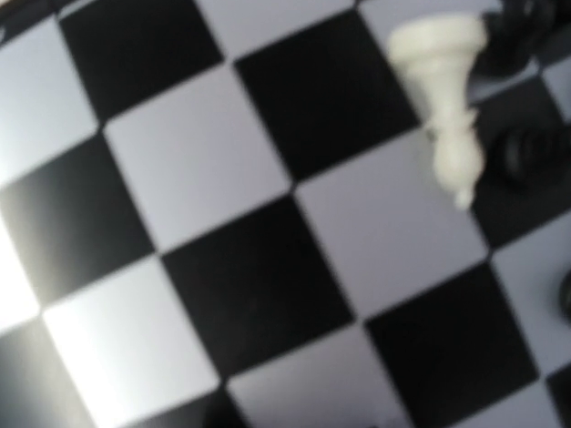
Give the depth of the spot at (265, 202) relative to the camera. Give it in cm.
9.7

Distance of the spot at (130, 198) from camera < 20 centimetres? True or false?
True

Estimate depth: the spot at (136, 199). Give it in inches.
3.9

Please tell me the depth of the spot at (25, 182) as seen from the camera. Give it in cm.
10.0

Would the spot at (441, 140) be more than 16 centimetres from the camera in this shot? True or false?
False

